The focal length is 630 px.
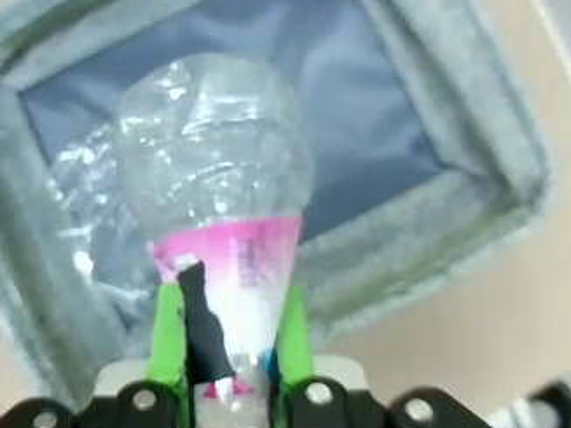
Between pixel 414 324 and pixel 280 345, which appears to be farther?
pixel 414 324

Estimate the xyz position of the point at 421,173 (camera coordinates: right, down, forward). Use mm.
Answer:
(82, -23, 377)

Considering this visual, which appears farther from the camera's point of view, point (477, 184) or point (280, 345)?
point (477, 184)

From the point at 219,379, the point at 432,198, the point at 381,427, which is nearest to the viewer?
the point at 381,427

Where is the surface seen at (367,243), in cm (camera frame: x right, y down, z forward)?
(4.8, 1.8, 37.4)

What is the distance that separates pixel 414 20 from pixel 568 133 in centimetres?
14.3

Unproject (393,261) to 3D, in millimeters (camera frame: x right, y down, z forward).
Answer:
(63, 27, 367)

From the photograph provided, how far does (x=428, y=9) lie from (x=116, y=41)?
0.592ft

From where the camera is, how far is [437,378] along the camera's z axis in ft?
1.297

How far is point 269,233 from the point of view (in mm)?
135

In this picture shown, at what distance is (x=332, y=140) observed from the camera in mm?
372

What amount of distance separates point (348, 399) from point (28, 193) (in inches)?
11.75

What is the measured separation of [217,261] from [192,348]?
0.062 feet

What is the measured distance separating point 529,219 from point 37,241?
0.273 metres

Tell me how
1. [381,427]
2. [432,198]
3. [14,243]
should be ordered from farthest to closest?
[432,198], [14,243], [381,427]

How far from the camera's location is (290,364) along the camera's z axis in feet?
0.406

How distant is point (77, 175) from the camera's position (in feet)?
1.133

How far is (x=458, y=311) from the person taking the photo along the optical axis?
39.3cm

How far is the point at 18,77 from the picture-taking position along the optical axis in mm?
351

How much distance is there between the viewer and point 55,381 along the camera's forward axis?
12.30 inches

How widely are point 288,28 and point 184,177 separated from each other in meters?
0.253

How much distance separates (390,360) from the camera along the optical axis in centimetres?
39.2

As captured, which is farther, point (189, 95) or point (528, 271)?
point (528, 271)
